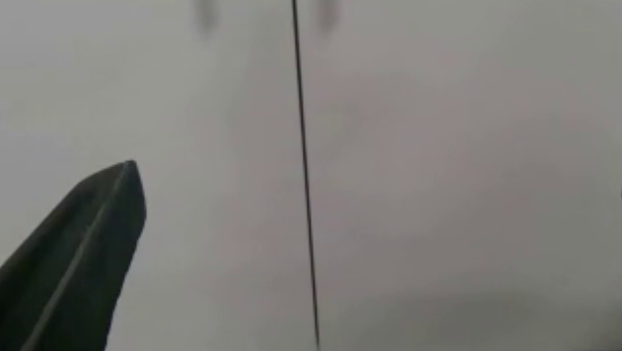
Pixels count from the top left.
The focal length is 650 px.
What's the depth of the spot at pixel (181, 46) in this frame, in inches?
18.0
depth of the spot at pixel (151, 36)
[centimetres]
45.3
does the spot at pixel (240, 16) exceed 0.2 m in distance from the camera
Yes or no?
Yes
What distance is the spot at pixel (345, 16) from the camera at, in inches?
17.5
